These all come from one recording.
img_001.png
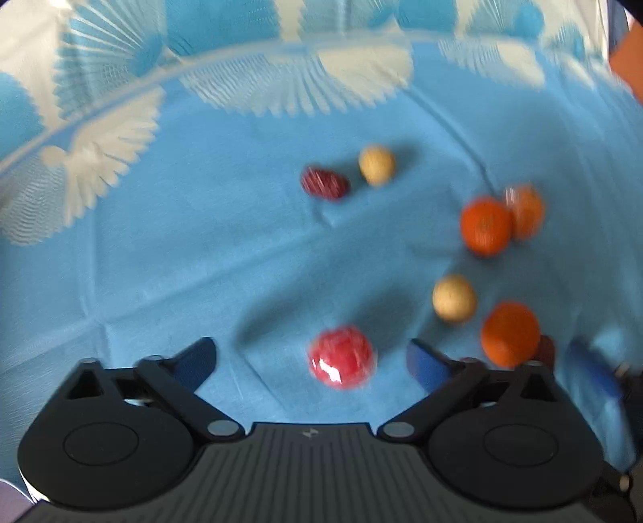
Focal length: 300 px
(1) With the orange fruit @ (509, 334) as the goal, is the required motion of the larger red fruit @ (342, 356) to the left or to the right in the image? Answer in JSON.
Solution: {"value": "right"}
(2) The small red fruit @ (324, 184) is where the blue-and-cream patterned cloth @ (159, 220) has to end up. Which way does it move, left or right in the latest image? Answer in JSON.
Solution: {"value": "right"}
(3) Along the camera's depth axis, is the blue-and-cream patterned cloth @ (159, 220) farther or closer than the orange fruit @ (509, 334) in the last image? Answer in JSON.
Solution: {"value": "farther"}
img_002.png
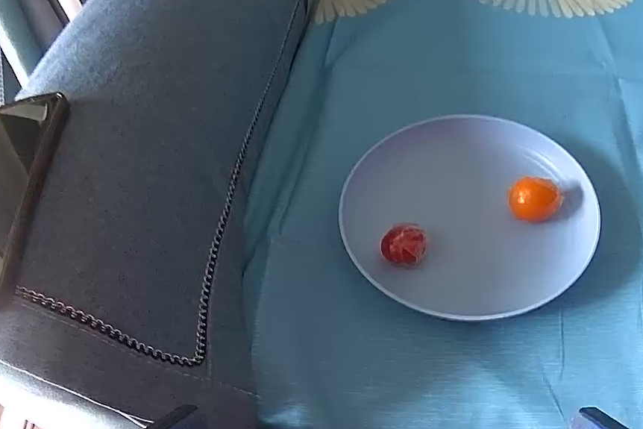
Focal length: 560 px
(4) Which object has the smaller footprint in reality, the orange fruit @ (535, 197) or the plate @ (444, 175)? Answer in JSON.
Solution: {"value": "orange fruit"}
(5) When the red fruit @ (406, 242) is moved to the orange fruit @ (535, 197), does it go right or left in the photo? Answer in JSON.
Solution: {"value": "right"}
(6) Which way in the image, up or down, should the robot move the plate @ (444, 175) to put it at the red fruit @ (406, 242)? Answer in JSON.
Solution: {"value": "down"}
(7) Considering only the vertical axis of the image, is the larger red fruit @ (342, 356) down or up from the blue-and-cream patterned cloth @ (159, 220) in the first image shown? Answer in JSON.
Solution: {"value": "down"}
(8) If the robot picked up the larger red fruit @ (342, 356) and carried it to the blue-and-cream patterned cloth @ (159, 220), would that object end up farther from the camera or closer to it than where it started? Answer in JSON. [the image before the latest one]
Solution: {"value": "farther"}
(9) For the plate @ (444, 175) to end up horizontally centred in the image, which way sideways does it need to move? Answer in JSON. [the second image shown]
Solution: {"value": "left"}
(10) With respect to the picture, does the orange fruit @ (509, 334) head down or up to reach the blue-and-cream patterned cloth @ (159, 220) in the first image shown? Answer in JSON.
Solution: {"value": "up"}
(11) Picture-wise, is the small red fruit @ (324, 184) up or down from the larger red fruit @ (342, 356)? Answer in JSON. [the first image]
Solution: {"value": "up"}
